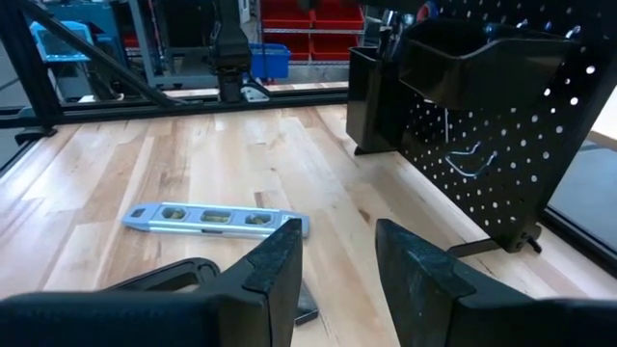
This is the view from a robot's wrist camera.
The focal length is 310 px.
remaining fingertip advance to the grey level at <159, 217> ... 239 millimeters
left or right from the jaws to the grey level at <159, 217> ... left
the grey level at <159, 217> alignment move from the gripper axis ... left 195 millimeters, down 126 millimeters
